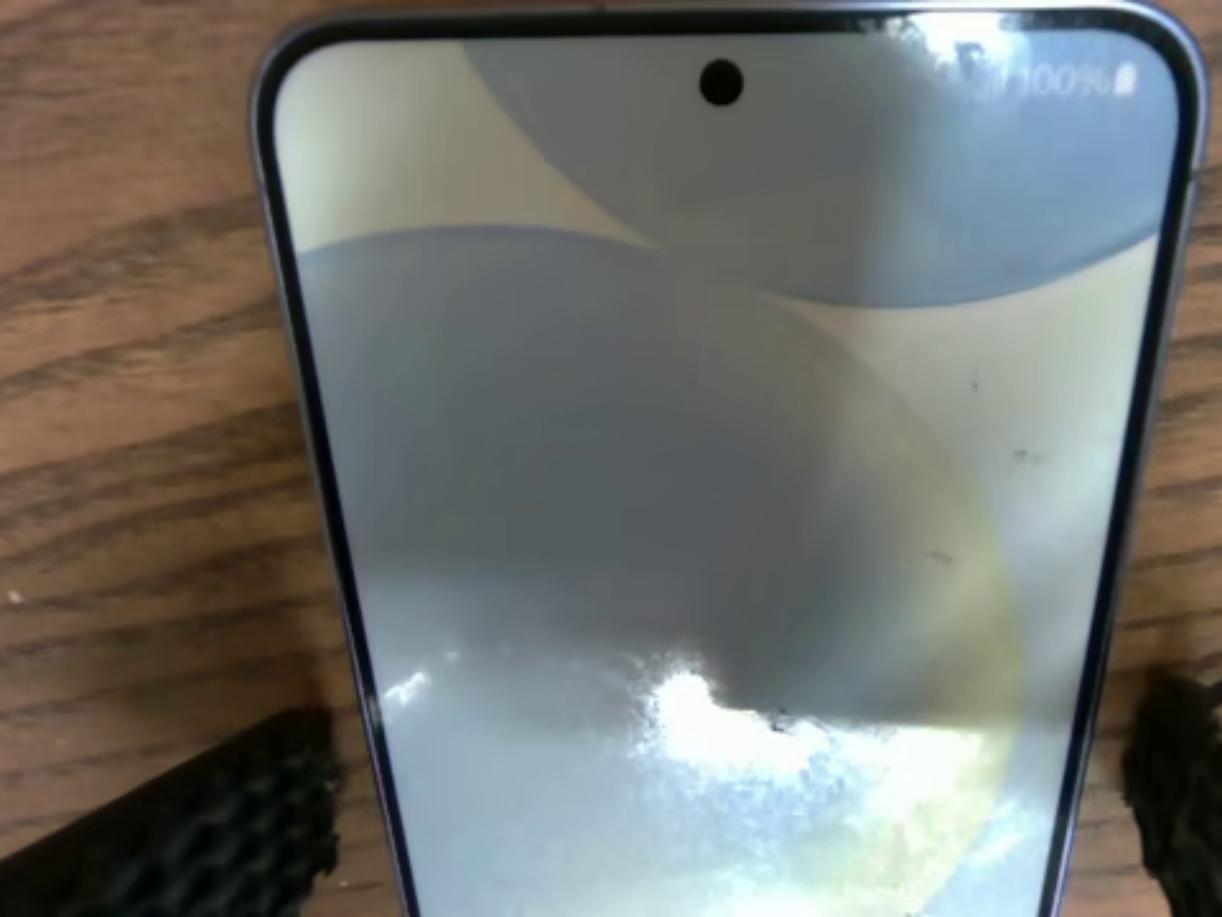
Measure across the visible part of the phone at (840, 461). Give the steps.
True span ≈ 8.1 cm
Edge pixels: (318, 467), (1140, 458)
Span in the image = √((1140 − 318)² + (467 − 458)²) = 822 px
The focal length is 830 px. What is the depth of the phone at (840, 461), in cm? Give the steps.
Depth = focal length × true span ÷ span in the image = 830 × 8.1 ÷ 822 = 8.2 cm
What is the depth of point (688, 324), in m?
0.08
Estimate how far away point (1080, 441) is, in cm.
8.0
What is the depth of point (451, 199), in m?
0.07
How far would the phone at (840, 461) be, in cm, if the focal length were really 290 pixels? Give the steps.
Depth = focal length × true span ÷ span in the image = 290 × 8.1 ÷ 822 = 2.9 cm
